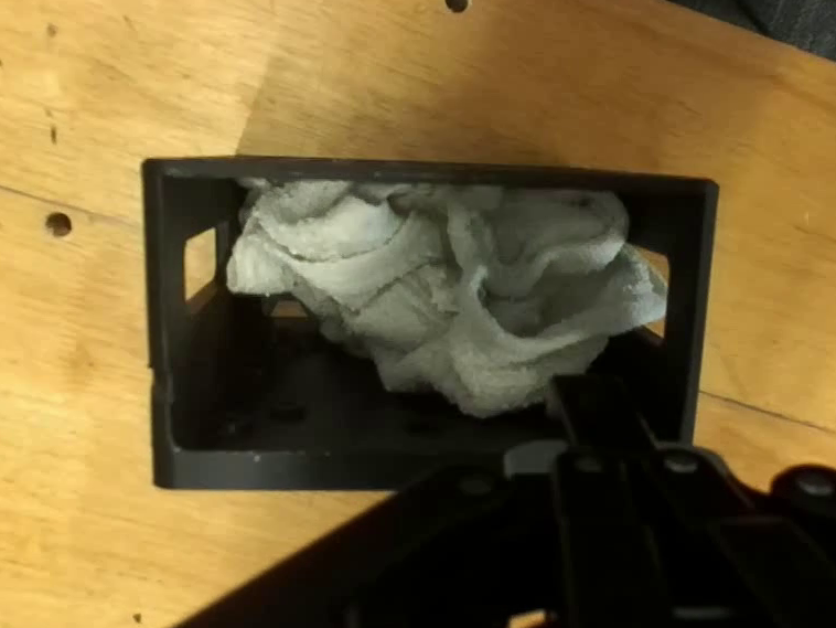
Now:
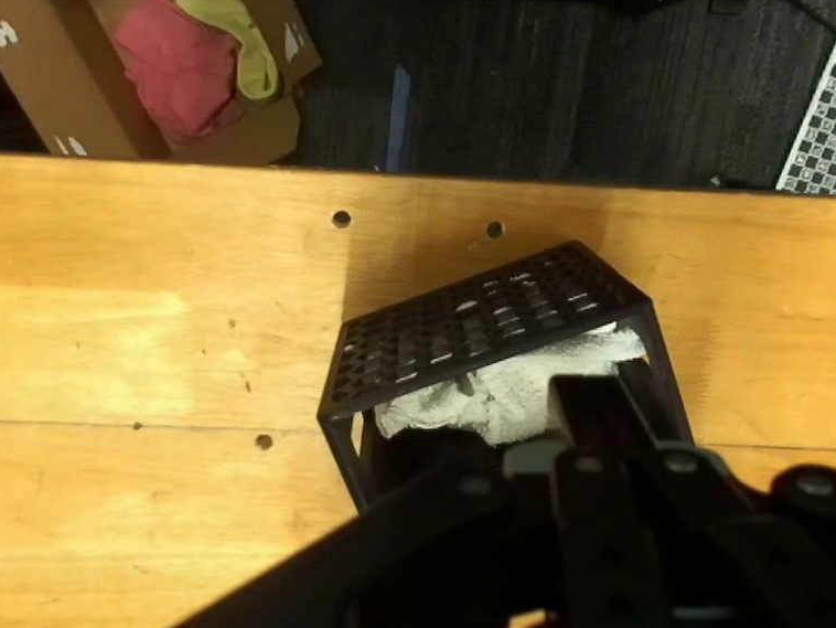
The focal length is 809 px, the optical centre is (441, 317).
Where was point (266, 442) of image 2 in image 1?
[62, 224]
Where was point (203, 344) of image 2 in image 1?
[1, 51]
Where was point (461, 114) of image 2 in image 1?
hidden
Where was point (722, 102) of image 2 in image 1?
hidden
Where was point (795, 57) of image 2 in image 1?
hidden
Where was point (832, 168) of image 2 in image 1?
hidden
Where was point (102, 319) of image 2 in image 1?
out of view
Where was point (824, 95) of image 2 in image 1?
hidden
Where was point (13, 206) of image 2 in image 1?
out of view
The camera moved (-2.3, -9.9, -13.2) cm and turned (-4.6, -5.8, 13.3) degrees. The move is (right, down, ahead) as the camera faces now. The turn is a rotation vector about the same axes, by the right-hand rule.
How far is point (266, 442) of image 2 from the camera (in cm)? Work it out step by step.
Match in image 1: (62, 224)
Lens distortion: small
Without the rotation = (62, 224) rotated by (4.6, 5.8, -13.3) degrees = (137, 241)
Parallax in y = 241 - 442 = -201 px
Pixels from centre = 241 - 317 = -76 px
Depth = (focal length * move down - pixels from centre * move ahead) / parallax = (809 * (-9.9) - (-76) * (-13.2)) / (-201) = (-8009.1 - 1003.2) / (-201) = -9012.3 / (-201) = 44.8 cm
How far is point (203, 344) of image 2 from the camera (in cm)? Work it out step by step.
Match in image 1: (1, 51)
Lens distortion: small
Without the rotation = (1, 51) rotated by (4.6, 5.8, -13.3) degrees = (38, 91)
Parallax in y = 91 - 344 = -253 px
Pixels from centre = 91 - 317 = -226 px
Depth = (focal length * move down - pixels from centre * move ahead) / parallax = (809 * (-9.9) - (-226) * (-13.2)) / (-253) = (-8009.1 - 2983.2) / (-253) = -10992.3 / (-253) = 43.4 cm
